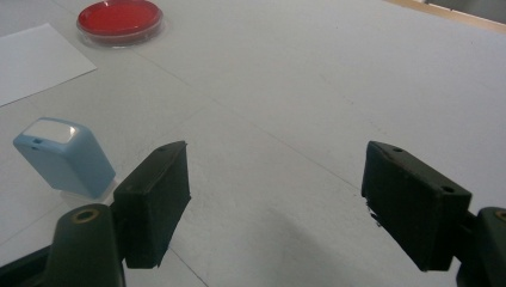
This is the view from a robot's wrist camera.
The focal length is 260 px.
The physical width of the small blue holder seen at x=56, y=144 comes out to 36 mm.
